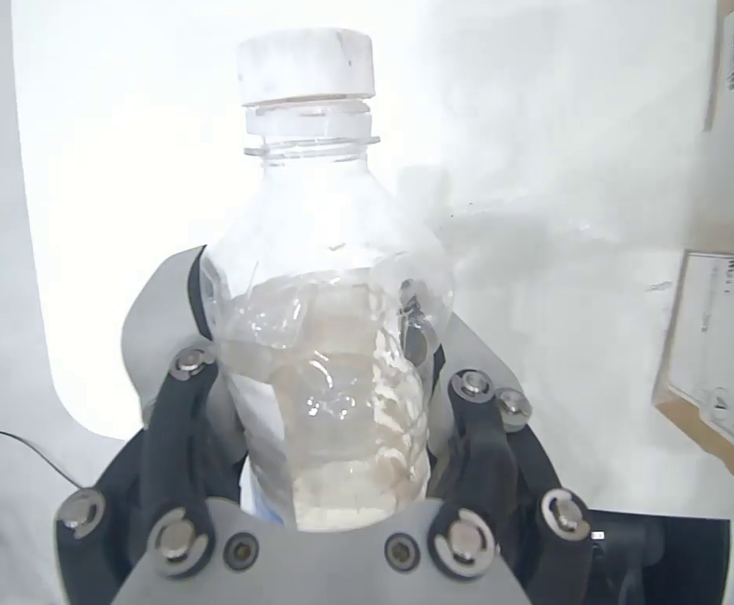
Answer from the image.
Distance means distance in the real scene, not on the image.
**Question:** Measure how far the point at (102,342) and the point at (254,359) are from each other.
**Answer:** Around 0.265m.

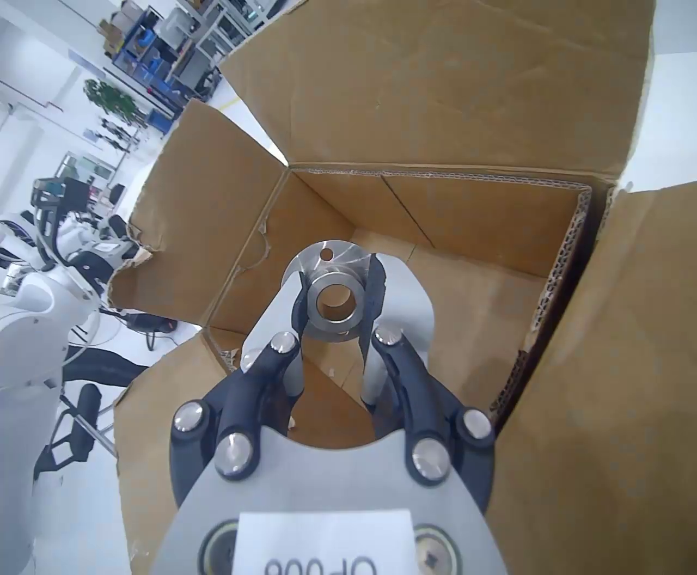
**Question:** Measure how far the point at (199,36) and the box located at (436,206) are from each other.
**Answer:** Around 5.655m.

